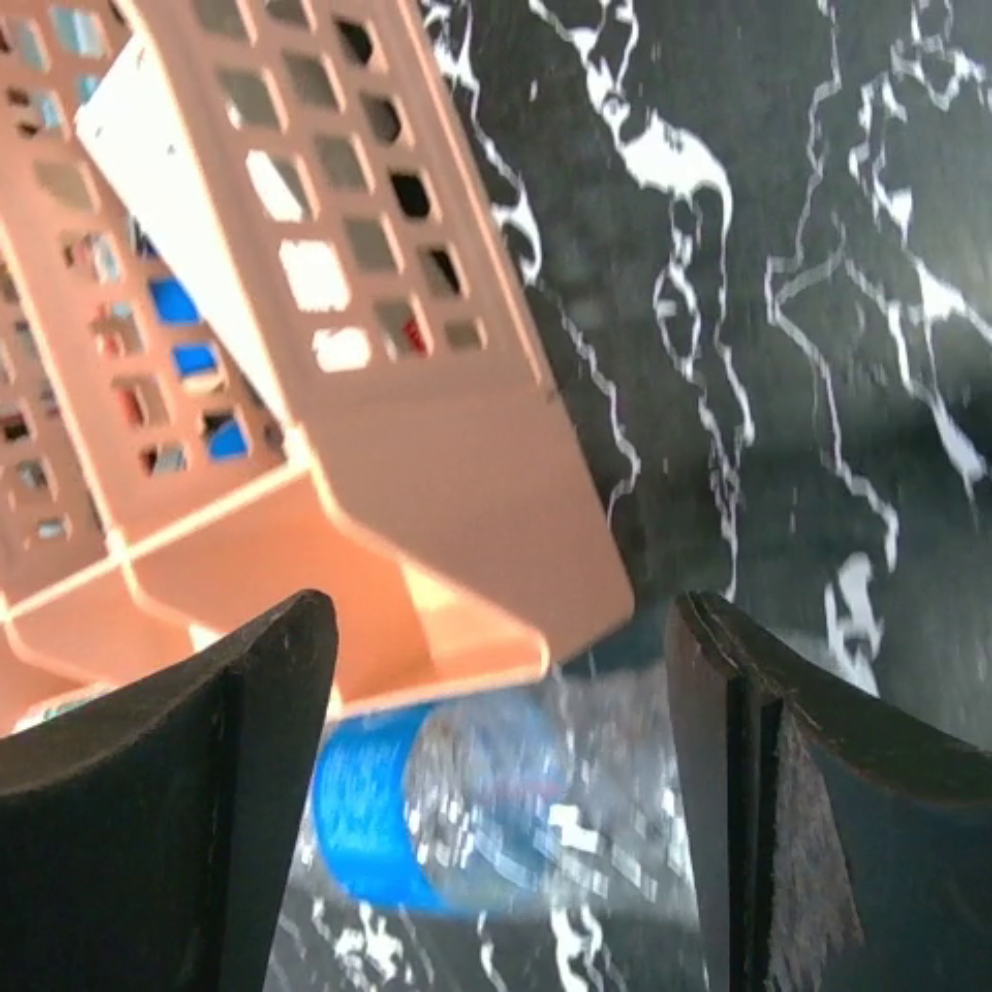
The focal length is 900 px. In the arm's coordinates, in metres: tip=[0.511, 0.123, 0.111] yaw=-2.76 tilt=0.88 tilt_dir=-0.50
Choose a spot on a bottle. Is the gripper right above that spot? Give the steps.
Bottle: at (492, 796)
Going straight down, the gripper lands at: (736, 503)
Error right in the picture ≈ -0.036 m
Error up in the picture ≈ -0.069 m
Picture right, in the arm's axes = (cos(yaw), sin(yaw)) = (cos(-2.76), sin(-2.76)) = (-0.928, -0.372)
Picture up, in the arm's axes = (-sin(yaw), cos(yaw)) = (0.372, -0.928)
Move = error right × picture right + error up × picture up = -0.036 × (-0.928, -0.372) + (-0.069) × (0.372, -0.928) = (0.008, 0.077) m
Target = tip + move = (0.511, 0.123) + (0.008, 0.077) = (0.519, 0.200) m
Length of the move = √(0.008² + 0.077²) = 0.077 m
Lined up (within 0.02 m)? 0.077 ≥ 0.02, so no
